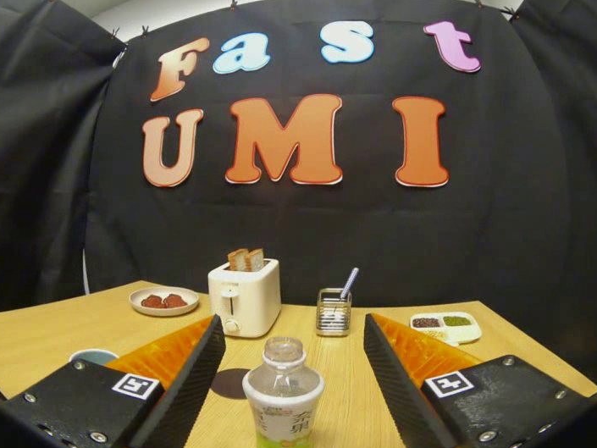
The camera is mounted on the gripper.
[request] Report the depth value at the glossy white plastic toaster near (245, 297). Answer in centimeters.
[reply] It's roughly 45 centimeters from the lens.
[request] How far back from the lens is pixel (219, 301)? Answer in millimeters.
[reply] Looks like 456 millimeters.
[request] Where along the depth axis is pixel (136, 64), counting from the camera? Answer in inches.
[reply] The depth is 35 inches.
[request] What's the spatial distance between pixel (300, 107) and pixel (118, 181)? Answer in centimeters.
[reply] Straight line: 72 centimeters.
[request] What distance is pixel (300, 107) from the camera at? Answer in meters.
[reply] I'd estimate 0.70 meters.
